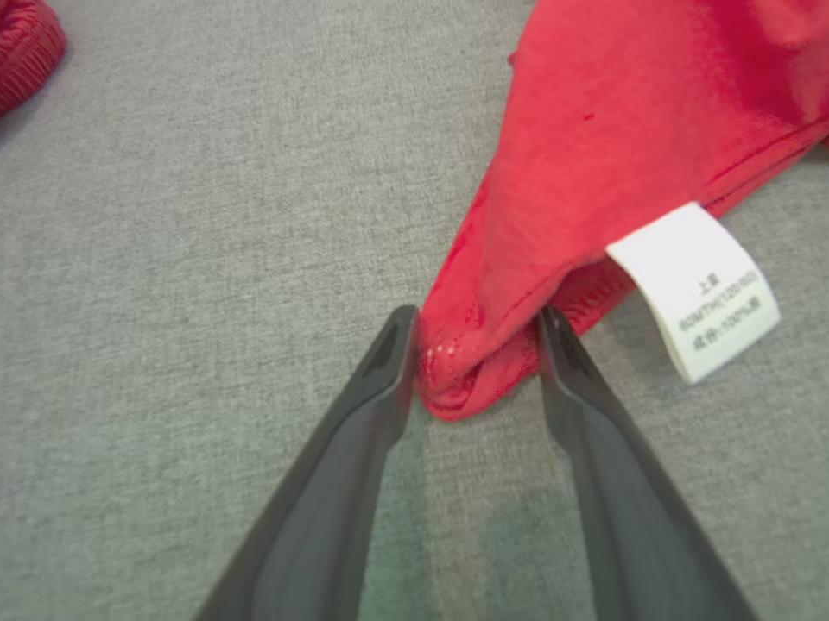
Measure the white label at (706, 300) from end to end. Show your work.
Physical size ≈ 3.2 cm
Opposite edges: (658, 219), (739, 354)
Size in pixels = √((739 - 658)² + (354 - 219)²) = 157 px
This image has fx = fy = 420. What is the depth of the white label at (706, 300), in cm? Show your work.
Depth = focal length · physical size / size in pixels = 420 · 3.2 / 157 = 8.6 cm
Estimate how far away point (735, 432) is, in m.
0.095
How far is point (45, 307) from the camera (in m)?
0.117
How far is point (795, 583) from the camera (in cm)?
8.5
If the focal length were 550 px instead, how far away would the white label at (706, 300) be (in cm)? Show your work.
Depth = focal length · physical size / size in pixels = 550 · 3.2 / 157 = 11.2 cm
